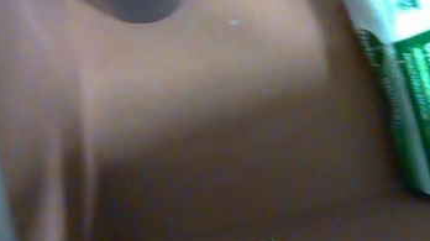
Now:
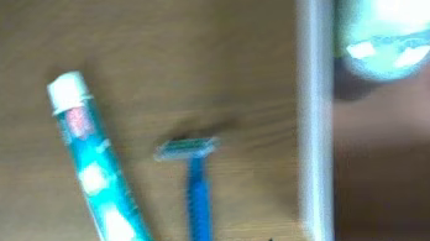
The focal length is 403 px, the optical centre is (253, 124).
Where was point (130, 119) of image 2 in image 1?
out of view
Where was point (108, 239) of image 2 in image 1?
out of view
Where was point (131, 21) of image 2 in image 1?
out of view
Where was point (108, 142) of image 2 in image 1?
out of view
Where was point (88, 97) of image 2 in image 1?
out of view
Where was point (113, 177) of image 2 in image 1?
out of view
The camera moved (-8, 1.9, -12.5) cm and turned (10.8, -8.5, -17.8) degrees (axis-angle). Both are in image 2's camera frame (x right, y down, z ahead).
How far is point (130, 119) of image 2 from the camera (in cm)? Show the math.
In image 1: out of view, so can't triangulate
Depth by eye: about 30.2 cm
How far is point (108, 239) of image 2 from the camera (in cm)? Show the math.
In image 1: out of view, so can't triangulate
Depth by eye: about 28.3 cm
